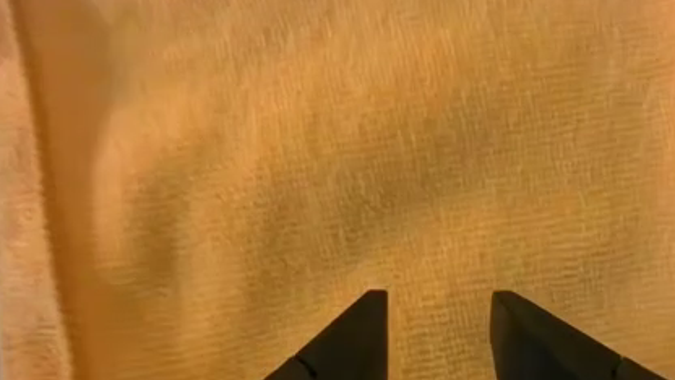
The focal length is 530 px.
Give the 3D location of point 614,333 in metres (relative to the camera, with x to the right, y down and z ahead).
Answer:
(0.071, 0.037, 0.125)

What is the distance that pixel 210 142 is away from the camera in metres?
0.141

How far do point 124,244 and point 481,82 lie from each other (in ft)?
0.330

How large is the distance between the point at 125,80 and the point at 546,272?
121 mm

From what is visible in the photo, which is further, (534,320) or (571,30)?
(571,30)

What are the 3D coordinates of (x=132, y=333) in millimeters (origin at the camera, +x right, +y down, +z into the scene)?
(-52, 37, 139)

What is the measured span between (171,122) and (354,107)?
0.157ft

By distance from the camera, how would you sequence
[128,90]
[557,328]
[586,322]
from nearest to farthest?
1. [557,328]
2. [586,322]
3. [128,90]

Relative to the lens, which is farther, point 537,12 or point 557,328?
point 537,12

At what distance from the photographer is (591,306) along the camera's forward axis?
0.126 meters

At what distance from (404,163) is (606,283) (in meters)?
0.060

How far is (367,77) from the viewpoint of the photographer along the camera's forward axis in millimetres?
138

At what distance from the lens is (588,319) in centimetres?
12.6

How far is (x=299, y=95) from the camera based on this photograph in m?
0.140

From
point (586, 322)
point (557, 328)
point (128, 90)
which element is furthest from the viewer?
point (128, 90)

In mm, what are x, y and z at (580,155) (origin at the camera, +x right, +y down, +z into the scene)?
(63, -9, 131)

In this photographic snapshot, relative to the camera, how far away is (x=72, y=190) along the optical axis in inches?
5.62

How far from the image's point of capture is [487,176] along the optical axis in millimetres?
132

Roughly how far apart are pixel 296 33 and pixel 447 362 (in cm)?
9.4

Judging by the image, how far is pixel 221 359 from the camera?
135 millimetres

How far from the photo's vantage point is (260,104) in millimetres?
141

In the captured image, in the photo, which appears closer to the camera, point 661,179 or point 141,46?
point 661,179
